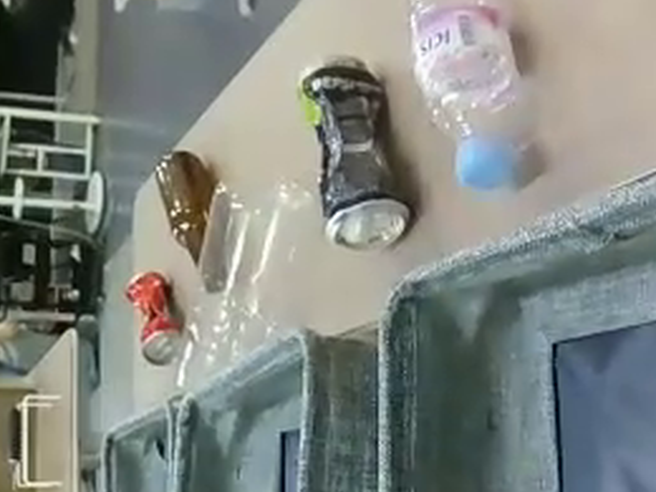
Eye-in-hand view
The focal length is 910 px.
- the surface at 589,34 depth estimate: 45.7 cm
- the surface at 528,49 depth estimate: 50.4 cm
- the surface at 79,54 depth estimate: 555.9 cm
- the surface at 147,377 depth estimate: 115.9 cm
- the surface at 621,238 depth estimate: 36.0 cm
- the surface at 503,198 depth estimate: 51.5 cm
